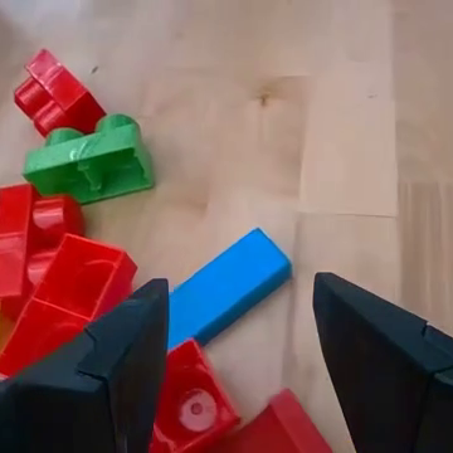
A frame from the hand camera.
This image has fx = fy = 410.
Prompt: Sliding the green brick seen at (95,167) straight sideways in the image until it meets the blue bar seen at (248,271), which direction would it travel: left or right?
Response: right

Prompt: If you flipped this picture across its horizontal axis, on which side of the green brick seen at (95,167) would the blue bar be: left or right?
Response: right

